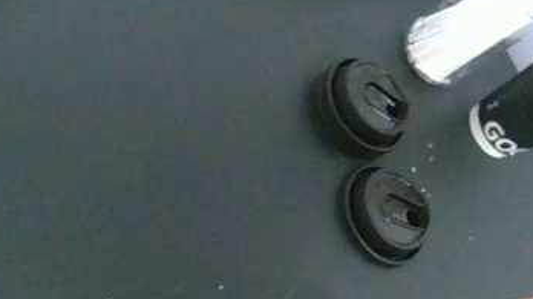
Prompt: Would pulling the black lid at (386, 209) to the left bring it closer to the centre of the photo?
Response: Yes.

Prompt: Pushing the black lid from its right side in the image, would it travel toward the edge or the middle of the photo?
Response: The middle.

